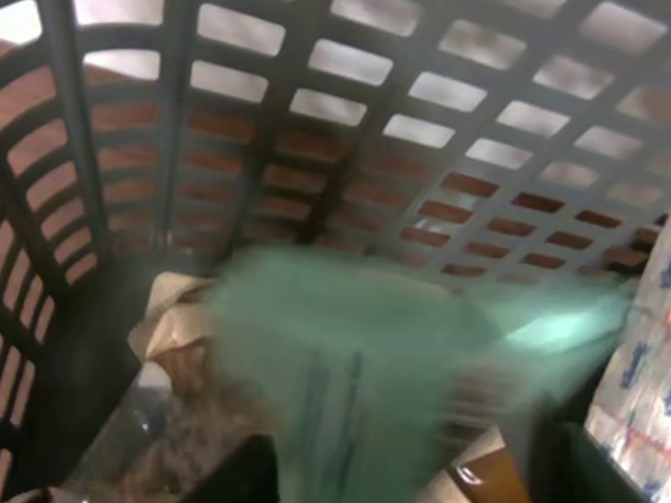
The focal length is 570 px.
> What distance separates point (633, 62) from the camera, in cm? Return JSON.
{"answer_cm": 18.6}
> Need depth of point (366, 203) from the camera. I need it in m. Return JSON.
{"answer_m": 0.262}
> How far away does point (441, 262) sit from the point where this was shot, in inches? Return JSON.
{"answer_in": 12.3}
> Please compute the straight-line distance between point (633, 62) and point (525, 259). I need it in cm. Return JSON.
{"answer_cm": 14.1}
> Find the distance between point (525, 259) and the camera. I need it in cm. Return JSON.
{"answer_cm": 30.9}
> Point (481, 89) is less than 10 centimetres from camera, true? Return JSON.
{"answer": false}
